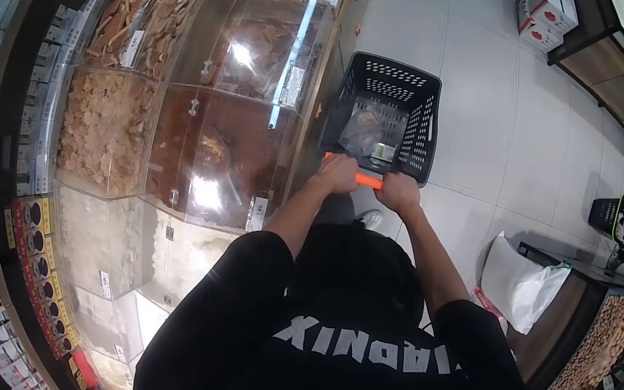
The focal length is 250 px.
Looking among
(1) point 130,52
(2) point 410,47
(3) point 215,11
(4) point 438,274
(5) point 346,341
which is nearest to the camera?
(5) point 346,341

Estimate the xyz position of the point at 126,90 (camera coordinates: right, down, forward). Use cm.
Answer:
(-50.0, -26.9, 48.7)

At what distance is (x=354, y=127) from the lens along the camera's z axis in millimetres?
1147

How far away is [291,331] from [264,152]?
45.7cm

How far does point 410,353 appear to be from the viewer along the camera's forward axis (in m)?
0.244

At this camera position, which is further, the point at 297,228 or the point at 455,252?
the point at 455,252

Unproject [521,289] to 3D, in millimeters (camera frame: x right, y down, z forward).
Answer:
(1128, 532, 932)

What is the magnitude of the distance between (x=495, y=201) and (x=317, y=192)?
4.506 ft

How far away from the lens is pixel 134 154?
57.6 centimetres

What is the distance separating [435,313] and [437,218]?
3.906 ft

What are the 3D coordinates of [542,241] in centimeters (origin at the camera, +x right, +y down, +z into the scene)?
(179.2, 38.8, 131.3)

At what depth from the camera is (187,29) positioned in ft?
1.850

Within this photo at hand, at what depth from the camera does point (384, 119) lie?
4.115ft

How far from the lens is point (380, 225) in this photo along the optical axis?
1322 mm

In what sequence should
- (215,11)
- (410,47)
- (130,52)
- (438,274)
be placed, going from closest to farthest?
1. (438,274)
2. (130,52)
3. (215,11)
4. (410,47)

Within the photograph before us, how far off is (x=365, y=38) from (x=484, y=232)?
4.849 feet

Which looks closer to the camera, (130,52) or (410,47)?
(130,52)

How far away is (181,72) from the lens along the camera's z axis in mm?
645

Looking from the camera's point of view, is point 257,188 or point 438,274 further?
point 257,188

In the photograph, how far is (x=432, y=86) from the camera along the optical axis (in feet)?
2.805

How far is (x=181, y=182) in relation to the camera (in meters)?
0.581

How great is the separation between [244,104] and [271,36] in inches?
13.02

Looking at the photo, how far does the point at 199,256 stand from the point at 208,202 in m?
0.220
